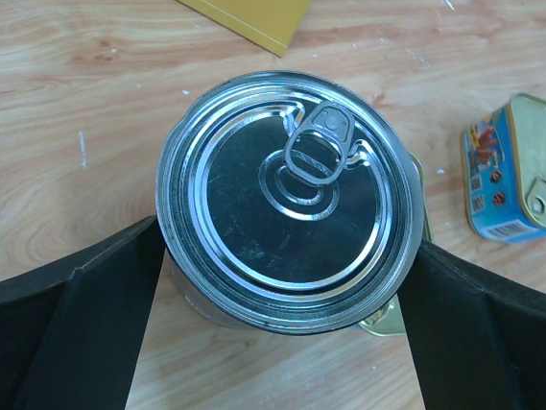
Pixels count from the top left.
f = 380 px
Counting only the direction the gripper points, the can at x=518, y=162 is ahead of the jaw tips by 9.0 centimetres.
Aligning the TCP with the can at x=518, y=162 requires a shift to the right.
